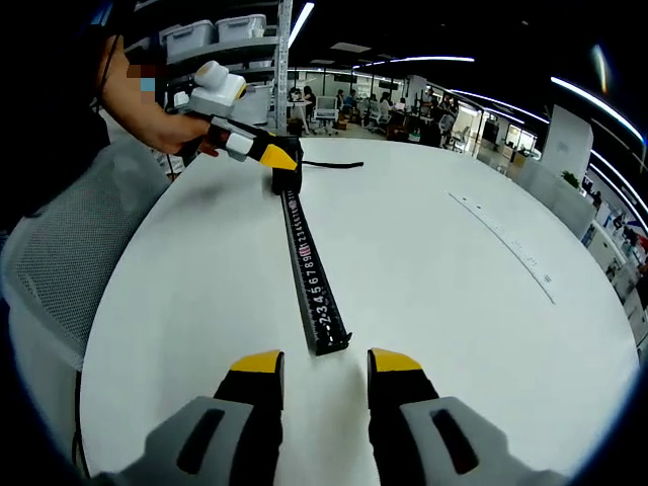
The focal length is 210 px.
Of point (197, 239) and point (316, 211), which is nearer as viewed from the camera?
point (197, 239)

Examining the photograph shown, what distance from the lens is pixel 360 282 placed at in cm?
19.3

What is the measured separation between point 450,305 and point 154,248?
344 mm

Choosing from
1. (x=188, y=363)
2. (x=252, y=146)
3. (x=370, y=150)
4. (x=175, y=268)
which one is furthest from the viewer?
(x=370, y=150)

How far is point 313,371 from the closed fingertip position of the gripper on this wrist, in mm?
25

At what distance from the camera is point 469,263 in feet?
0.719

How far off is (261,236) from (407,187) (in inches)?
10.99

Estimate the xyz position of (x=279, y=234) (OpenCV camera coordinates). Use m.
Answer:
(-0.054, -0.018, 0.240)

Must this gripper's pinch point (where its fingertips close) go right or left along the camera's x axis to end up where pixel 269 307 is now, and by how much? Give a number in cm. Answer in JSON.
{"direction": "left", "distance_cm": 5.1}

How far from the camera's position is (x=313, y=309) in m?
0.155

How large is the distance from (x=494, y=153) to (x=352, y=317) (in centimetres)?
626.1

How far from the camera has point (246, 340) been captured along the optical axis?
5.61 inches

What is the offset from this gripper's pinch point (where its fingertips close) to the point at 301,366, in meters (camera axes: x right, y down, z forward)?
(-0.022, 0.018, 0.006)

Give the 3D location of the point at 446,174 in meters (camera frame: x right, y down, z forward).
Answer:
(0.307, -0.196, 0.471)

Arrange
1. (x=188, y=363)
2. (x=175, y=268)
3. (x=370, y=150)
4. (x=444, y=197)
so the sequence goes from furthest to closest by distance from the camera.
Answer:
1. (x=370, y=150)
2. (x=444, y=197)
3. (x=175, y=268)
4. (x=188, y=363)

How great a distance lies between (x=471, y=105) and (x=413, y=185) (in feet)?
22.400

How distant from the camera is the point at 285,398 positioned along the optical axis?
113 mm

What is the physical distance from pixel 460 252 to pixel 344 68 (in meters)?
6.806

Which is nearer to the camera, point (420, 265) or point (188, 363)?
point (188, 363)

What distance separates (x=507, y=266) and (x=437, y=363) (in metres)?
0.197

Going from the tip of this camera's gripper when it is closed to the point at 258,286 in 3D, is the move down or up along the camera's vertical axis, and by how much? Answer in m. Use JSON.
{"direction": "up", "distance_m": 0.030}

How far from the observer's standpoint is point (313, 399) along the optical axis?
114 mm

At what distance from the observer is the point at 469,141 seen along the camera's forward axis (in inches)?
168.10

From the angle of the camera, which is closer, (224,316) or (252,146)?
(224,316)

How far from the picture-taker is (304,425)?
0.099m

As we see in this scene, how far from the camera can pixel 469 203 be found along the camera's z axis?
0.352 m

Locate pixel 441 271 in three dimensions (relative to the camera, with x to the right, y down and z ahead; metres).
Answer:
(0.123, 0.023, 0.207)
